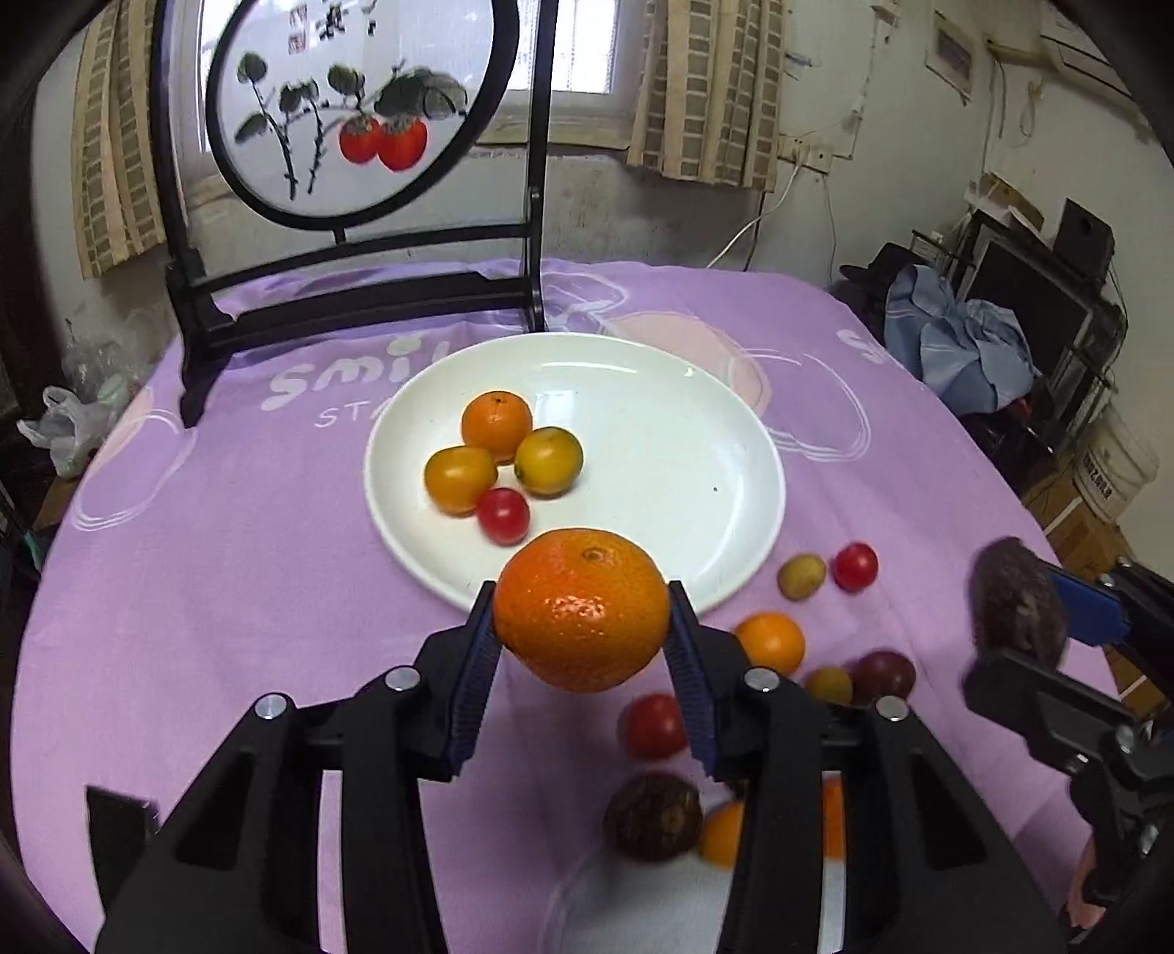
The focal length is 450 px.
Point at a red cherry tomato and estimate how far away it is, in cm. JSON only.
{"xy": [503, 511], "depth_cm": 23.2}
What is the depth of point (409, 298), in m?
0.37
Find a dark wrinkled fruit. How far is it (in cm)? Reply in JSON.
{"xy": [654, 816], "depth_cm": 13.9}
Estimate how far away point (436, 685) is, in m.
0.08
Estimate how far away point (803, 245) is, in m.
1.02
